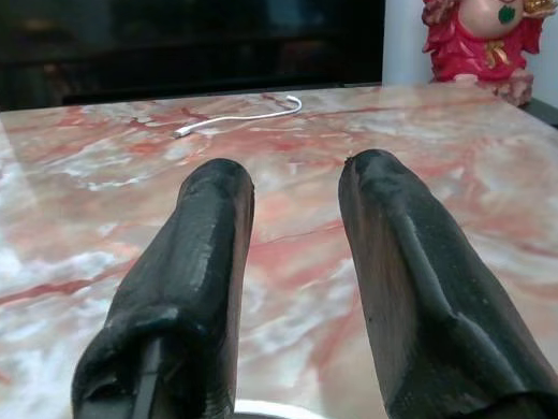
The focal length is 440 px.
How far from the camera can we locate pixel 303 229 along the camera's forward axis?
0.358 m

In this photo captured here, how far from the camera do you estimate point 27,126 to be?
0.703 m

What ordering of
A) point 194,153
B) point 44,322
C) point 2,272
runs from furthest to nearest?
point 194,153 > point 2,272 > point 44,322

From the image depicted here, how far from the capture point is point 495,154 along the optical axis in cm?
47.6

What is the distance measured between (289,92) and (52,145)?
1.269 ft

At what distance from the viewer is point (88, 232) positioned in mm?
383

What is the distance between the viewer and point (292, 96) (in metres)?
0.734

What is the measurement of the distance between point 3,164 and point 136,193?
0.228m

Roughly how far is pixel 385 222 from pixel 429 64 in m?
1.345

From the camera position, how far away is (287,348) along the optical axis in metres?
0.246

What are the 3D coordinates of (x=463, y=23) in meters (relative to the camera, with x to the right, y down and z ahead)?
(0.446, -0.451, 1.052)

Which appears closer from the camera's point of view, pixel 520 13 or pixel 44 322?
pixel 44 322

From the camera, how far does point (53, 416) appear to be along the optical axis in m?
0.221

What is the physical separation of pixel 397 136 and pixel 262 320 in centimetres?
35.0

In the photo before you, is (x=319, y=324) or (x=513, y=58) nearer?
(x=319, y=324)

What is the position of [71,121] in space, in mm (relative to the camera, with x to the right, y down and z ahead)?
(-336, -141, 708)

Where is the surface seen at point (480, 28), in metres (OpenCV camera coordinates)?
(0.487, -0.437, 1.049)

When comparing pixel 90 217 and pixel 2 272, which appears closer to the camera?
pixel 2 272

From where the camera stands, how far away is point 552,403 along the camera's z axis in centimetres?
6.3

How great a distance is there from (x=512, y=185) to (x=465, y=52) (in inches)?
31.55

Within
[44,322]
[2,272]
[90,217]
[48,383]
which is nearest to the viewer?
[48,383]

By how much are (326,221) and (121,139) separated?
0.367m

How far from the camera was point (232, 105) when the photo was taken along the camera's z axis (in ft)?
2.354
